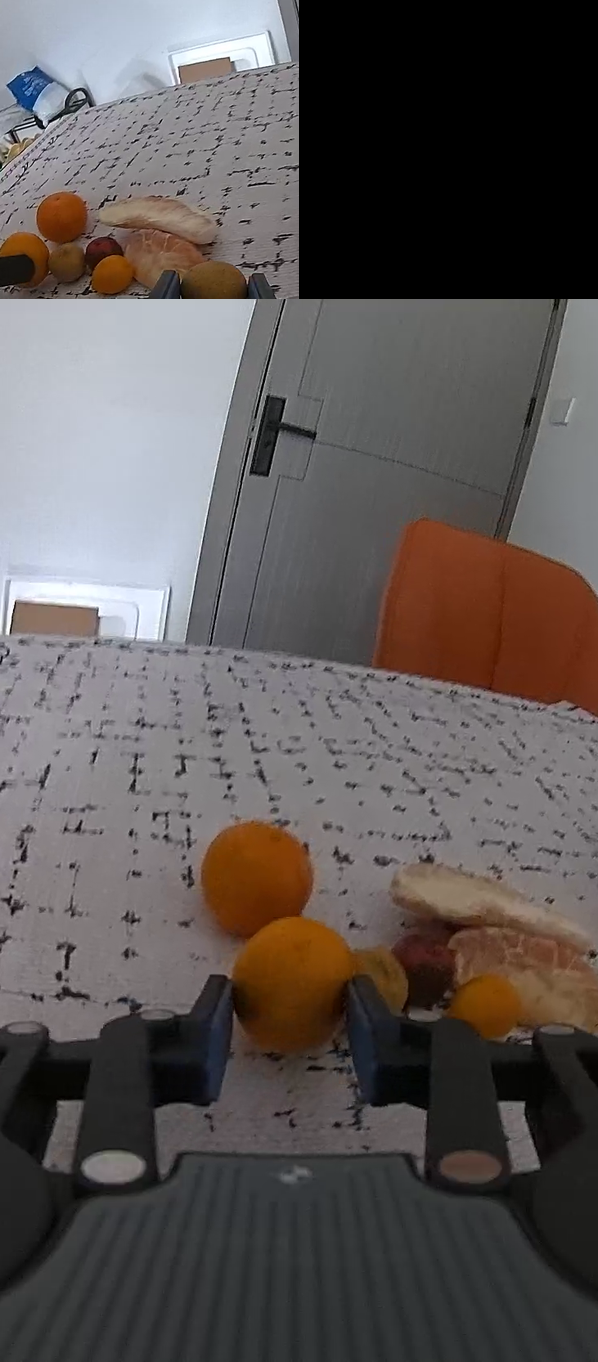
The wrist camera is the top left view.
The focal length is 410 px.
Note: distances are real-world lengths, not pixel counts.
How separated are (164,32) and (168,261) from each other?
66.84 inches

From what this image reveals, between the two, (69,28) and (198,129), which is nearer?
(198,129)

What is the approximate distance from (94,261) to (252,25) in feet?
5.247

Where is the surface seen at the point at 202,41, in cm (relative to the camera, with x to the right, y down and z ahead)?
(22.5, -48.3, 178.3)

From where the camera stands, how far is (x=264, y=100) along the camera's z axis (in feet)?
1.417

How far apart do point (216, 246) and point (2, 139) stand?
2.085 meters

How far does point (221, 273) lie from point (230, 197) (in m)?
0.178

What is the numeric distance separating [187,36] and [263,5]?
36.7 centimetres

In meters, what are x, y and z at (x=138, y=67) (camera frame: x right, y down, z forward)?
(-0.058, -0.391, 1.944)

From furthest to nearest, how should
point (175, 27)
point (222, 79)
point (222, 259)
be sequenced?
point (175, 27), point (222, 79), point (222, 259)

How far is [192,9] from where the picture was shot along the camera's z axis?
1727 mm

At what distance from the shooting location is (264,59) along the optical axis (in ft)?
5.562

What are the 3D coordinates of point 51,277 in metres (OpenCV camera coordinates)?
(-0.074, 0.092, 0.288)

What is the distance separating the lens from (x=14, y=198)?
1.463ft

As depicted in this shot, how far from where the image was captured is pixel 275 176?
296 millimetres

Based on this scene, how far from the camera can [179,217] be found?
259 millimetres

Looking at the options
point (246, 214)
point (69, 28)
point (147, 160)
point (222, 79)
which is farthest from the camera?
point (69, 28)

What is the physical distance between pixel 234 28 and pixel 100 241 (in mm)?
1595

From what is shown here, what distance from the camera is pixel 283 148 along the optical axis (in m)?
0.325

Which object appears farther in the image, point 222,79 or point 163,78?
point 163,78

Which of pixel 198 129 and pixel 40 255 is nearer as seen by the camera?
pixel 40 255

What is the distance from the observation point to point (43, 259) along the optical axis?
0.277m

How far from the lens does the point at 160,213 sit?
0.879 ft
